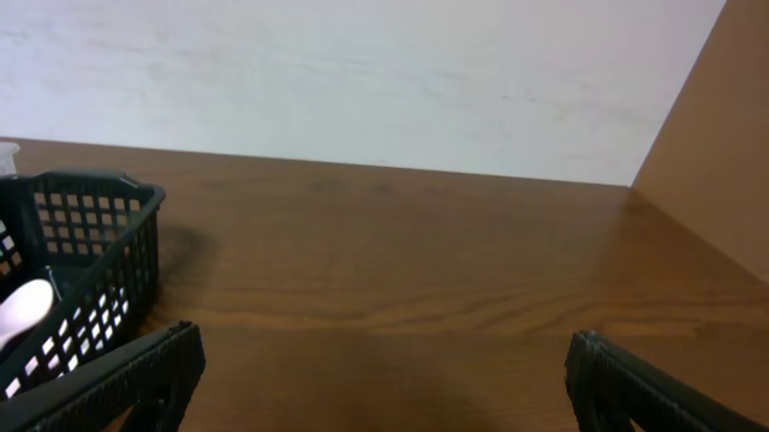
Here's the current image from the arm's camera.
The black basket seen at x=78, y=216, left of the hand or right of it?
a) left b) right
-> a) left
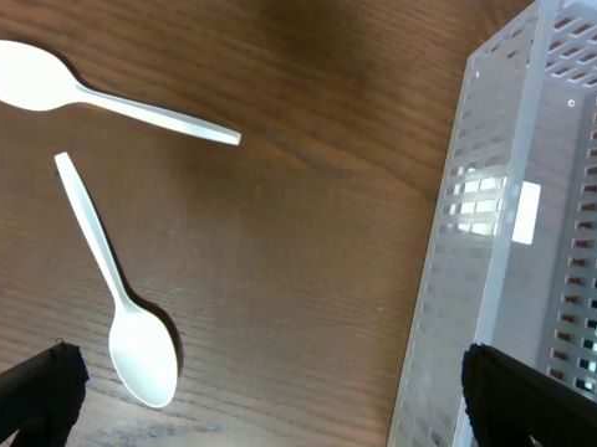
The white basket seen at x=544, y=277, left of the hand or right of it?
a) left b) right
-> b) right
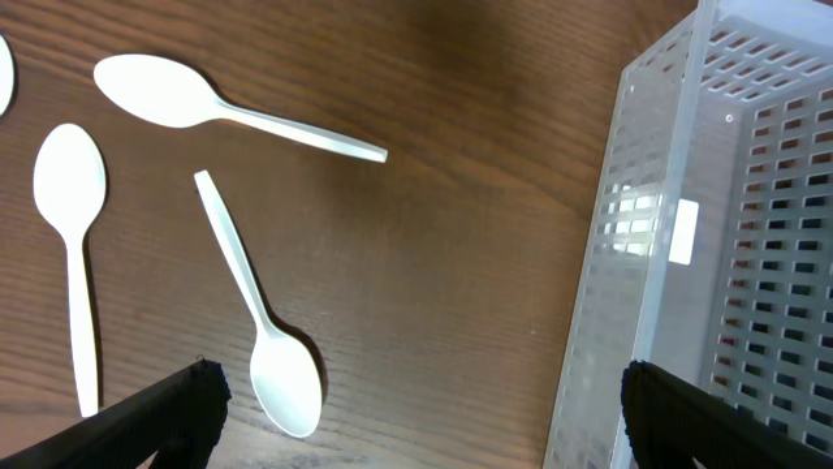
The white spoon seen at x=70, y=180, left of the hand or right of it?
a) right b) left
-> b) left
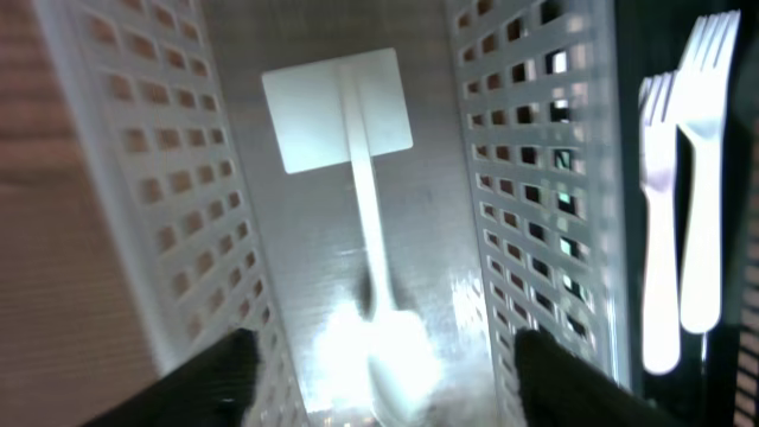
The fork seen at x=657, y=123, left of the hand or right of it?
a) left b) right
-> b) right
